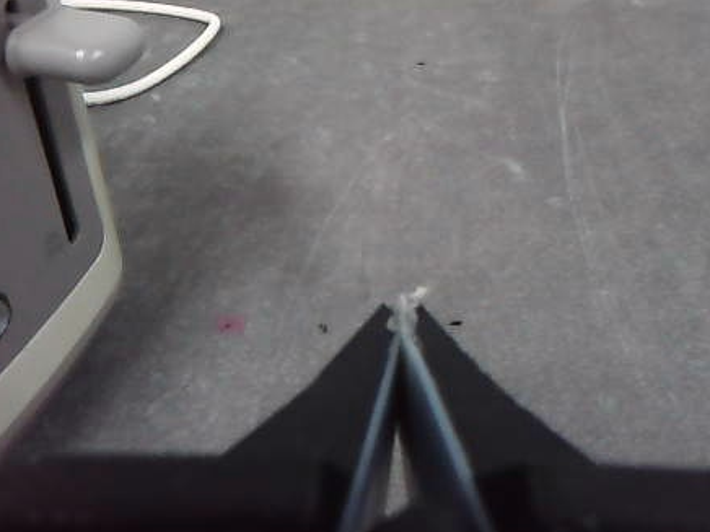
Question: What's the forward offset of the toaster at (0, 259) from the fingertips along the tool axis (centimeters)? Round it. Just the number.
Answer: 6

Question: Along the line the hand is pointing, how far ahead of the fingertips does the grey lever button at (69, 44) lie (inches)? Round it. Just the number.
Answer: 3

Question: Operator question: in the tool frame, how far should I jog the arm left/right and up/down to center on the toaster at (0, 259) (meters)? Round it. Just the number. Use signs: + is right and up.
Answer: [-0.11, -0.02]

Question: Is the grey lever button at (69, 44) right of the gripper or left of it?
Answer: left

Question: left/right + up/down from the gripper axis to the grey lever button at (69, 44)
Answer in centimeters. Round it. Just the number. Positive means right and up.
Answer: [-9, 4]

